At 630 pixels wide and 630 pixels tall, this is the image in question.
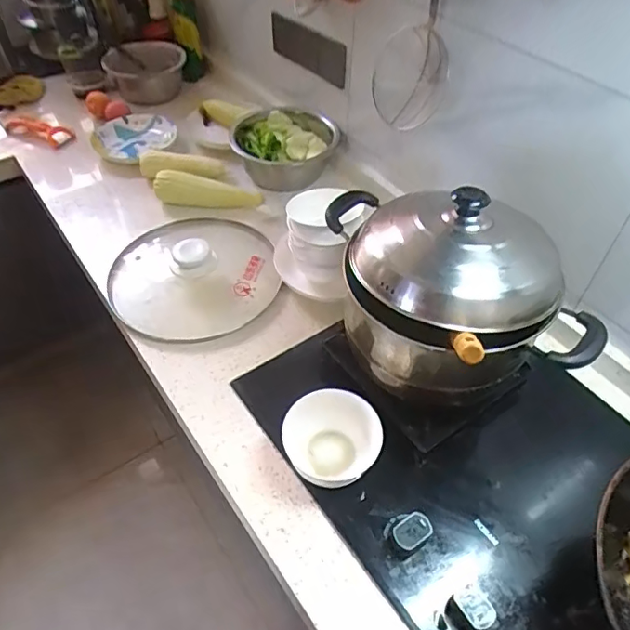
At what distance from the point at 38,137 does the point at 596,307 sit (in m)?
1.42

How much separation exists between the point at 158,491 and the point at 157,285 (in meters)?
0.86

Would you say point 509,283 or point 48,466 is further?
point 48,466

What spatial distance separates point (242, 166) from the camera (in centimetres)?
123.3

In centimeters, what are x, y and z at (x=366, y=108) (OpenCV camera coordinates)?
(10.9, -43.8, 111.0)

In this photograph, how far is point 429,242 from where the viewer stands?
62.9 centimetres

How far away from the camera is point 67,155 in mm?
1444

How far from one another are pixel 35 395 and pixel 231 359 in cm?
115.0

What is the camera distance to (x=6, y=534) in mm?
1622

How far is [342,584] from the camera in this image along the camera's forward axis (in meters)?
0.62

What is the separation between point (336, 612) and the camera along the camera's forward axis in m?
0.61

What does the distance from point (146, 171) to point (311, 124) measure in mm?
410

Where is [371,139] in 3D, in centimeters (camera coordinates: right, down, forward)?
(12.5, -38.8, 116.1)

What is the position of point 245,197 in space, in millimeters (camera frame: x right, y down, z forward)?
(-152, -258, 1148)

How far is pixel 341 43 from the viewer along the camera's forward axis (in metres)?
1.15

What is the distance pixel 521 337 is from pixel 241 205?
29.57 inches

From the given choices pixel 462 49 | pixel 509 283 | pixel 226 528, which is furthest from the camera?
pixel 226 528

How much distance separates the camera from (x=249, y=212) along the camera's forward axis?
44.41 inches

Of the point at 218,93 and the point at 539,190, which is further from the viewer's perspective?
the point at 218,93

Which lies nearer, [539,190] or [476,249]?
[476,249]

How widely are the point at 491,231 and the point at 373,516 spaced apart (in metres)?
0.39

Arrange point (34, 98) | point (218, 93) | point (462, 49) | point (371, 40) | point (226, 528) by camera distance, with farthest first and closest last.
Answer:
point (218, 93), point (34, 98), point (226, 528), point (371, 40), point (462, 49)

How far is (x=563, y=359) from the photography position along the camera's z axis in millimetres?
566
